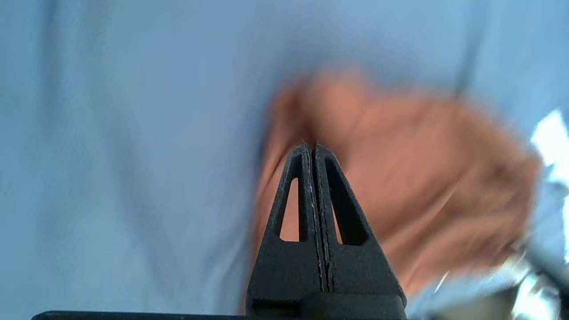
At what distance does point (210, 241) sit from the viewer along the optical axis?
0.756 feet

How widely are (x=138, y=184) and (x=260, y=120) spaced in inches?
4.21

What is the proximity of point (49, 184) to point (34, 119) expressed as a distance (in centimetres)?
3.7

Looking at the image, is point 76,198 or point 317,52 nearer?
point 76,198

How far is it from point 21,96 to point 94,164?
0.049 meters

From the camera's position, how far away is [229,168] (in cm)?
23.6

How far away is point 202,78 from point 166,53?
0.030 meters

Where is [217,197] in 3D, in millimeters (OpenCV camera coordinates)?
(-53, 27, 231)

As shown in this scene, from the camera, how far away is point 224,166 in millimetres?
233

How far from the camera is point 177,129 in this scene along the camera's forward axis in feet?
0.684

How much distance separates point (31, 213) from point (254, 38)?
0.192 meters

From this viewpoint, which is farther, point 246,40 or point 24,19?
point 246,40

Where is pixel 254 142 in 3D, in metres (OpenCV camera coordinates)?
(-0.025, -0.018, 0.246)

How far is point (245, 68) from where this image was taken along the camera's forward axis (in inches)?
9.36

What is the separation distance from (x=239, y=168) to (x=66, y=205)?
0.385ft

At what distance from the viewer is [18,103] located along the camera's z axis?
14.9 centimetres

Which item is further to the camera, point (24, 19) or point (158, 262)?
point (158, 262)

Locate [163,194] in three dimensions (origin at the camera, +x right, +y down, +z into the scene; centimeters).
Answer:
(-8.6, 2.2, 20.6)

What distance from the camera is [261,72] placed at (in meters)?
0.245

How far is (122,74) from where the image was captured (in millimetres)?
183

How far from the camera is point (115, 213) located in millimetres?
187
